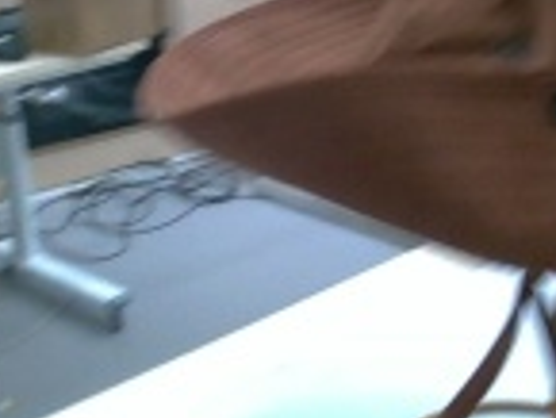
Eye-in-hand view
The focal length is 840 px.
<question>How far into the scene is the spot at (32, 304), counting from the camera? Measure in m. Tell me briefly.</question>
<answer>Relative to the camera, the spot at (32, 304) sits at a depth of 2.06 metres.</answer>
<question>For the log: distance between the spot at (274, 209) and the spot at (40, 278)? Measure in m. Tell me briefly.</question>
<answer>Taking depth into account, the spot at (274, 209) and the spot at (40, 278) are 0.86 metres apart.</answer>
<question>Can you tell if the spot at (40, 278) is closer to the camera than the spot at (274, 86)?</question>
<answer>No</answer>
<question>whether the spot at (274, 209) is farther from the viewer than the spot at (281, 412)</question>
<answer>Yes</answer>
<question>distance the spot at (32, 304) and the spot at (274, 86)
Measure in m. Tell me briefly.</question>
<answer>Between the spot at (32, 304) and the spot at (274, 86), the distance is 1.93 metres.</answer>
<question>If I'm looking through this camera, how far away is the spot at (278, 109)? Measure in m. Tell me briefly.</question>
<answer>The range from the camera to the spot at (278, 109) is 0.25 metres.</answer>
<question>the camera and the spot at (262, 262) more than 1.1 metres apart?</question>
<answer>Yes</answer>
